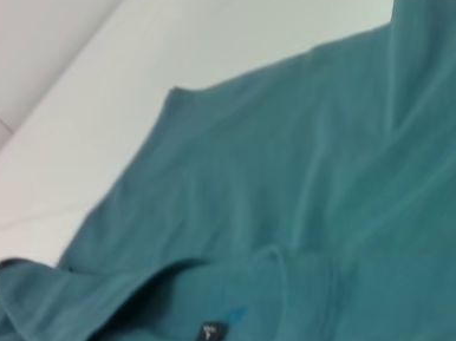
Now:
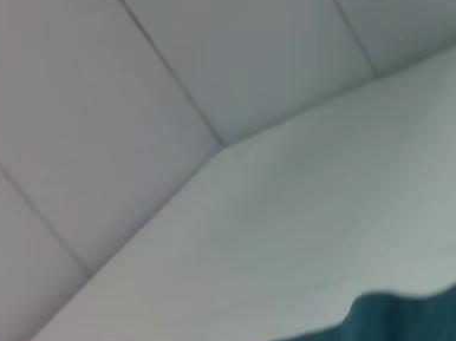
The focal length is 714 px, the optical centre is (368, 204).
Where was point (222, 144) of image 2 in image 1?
out of view
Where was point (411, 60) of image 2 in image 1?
out of view
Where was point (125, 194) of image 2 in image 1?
[42, 33]
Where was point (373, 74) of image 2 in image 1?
out of view
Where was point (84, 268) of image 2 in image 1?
[5, 123]
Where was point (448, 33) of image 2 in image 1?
out of view
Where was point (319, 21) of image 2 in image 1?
out of view
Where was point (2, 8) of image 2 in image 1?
out of view
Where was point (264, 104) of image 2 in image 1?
out of view
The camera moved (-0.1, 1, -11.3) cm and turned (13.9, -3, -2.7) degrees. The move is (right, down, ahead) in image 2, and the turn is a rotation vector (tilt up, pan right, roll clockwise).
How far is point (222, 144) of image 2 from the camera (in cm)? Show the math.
Match in image 1: out of view, so can't triangulate
Depth: about 139.1 cm
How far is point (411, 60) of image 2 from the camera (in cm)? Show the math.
Match in image 1: out of view, so can't triangulate
Depth: about 112.9 cm
